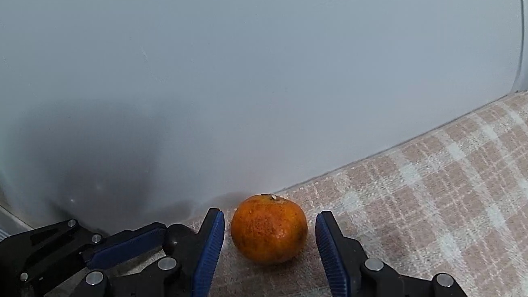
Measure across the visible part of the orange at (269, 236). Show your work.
Real size ≈ 4.0 cm
Opposite edges: (269, 194), (269, 265)
Apparent size = 265 - 194 = 71 px
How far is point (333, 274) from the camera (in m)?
0.08
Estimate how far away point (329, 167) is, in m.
0.18
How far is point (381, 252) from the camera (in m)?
0.13
